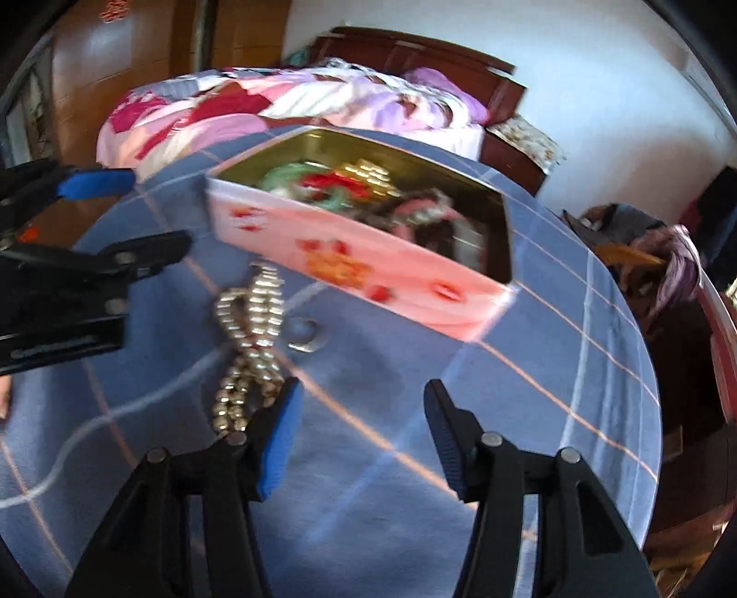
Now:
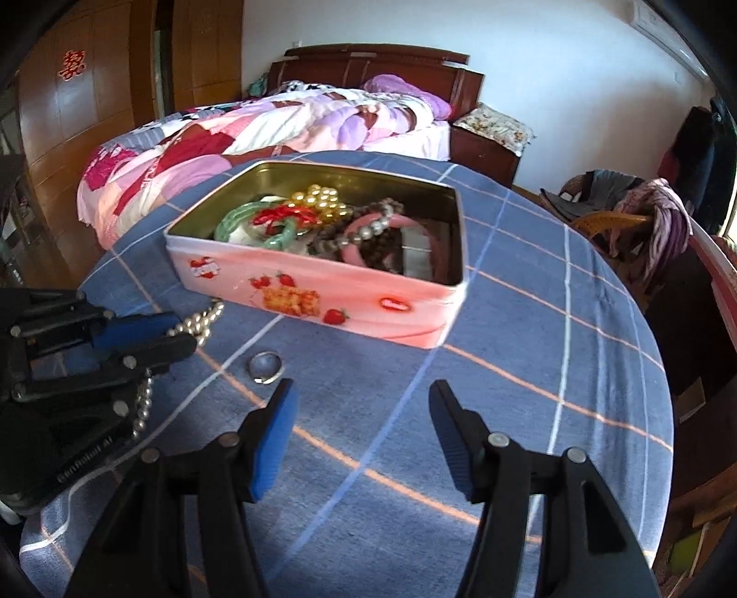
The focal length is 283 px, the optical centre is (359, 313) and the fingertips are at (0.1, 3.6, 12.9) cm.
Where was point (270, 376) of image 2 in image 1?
[304, 343]
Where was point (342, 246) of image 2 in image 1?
[393, 225]
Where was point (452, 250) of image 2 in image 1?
[494, 251]
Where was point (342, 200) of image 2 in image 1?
[391, 180]
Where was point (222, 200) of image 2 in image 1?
[267, 155]
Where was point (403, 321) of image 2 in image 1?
[450, 310]
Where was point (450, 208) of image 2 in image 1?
[488, 211]
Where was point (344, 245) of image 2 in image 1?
[395, 224]
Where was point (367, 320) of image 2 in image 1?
[414, 303]
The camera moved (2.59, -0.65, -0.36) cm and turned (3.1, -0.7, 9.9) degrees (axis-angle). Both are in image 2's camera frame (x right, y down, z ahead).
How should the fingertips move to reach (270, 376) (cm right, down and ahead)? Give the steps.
In image 1: (304, 343)
Lens distortion: too large to triangulate
Depth by eye ≈ 14.2 cm
Right of the camera ≈ -4.7 cm
Down from the camera ≈ 3.3 cm
Offset = (right, down, depth) - fingertips = (-4.7, 3.3, 14.2) - (0.1, 3.6, 12.9) = (-4.8, -0.3, 1.3) cm
Is that point where the fingertips would close? maybe
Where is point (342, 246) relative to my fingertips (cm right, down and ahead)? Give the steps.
In image 1: (393, 225)
Lens distortion: small
With the camera's turn undone = (393, 225) rotated by (-3.1, 0.7, -9.9) degrees = (382, 237)
Shift in x = 382 - 342 = 40 px
Pixels from centre = 382 - 359 = 23 px
Depth = (focal length × move right - pixels from centre × move ahead) / shift = (283 × 2.59 - 23 × (-0.36)) / 40 = (732.97 - (-8.28)) / 40 = 741.25 / 40 = 18.5 cm
Right of the camera = (x - centre x) × depth / focal length = (342 - 359) × 18.5 / 283 = -1.1 cm
Down from the camera = (y - centre y) × depth / focal length = (246 - 313) × 18.5 / 283 = -4.4 cm
Offset = (right, down, depth) - fingertips = (-1.1, -4.4, 18.5) - (0.1, 3.6, 12.9) = (-1.2, -8.0, 5.6) cm
Is that point where the fingertips would close? no
